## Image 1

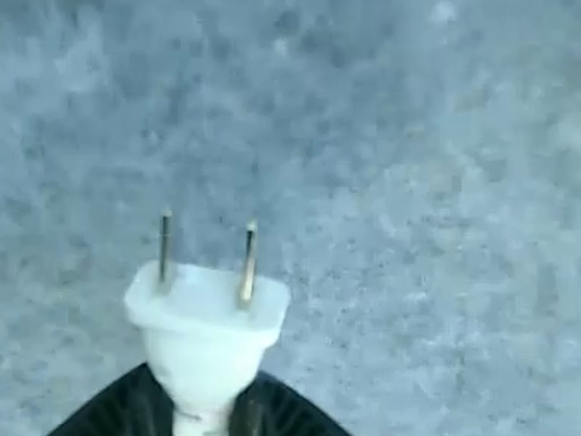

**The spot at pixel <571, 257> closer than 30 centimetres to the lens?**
yep

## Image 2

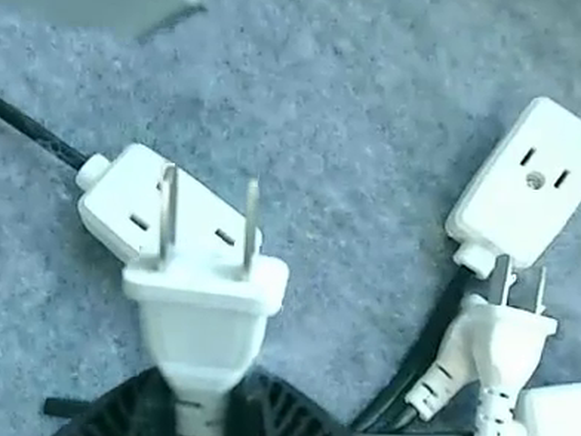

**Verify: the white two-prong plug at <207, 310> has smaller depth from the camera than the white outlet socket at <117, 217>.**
yep

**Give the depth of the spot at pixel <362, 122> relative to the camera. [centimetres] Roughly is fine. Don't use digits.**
twenty-three centimetres

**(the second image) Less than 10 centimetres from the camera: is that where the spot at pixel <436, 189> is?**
nope

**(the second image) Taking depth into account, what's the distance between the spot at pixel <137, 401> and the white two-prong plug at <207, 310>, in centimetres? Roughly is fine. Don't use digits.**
two centimetres

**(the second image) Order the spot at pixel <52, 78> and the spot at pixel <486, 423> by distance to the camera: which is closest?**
the spot at pixel <486, 423>

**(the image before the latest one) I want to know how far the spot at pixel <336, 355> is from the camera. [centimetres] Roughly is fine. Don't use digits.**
fifteen centimetres

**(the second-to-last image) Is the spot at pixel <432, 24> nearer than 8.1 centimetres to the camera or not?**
nope

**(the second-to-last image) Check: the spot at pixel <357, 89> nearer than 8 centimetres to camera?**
nope

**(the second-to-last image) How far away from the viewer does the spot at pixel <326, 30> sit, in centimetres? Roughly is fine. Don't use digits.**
twelve centimetres

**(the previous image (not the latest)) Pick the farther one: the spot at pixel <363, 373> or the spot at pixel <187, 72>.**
the spot at pixel <363, 373>

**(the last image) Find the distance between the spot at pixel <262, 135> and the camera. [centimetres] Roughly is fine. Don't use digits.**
twenty-two centimetres

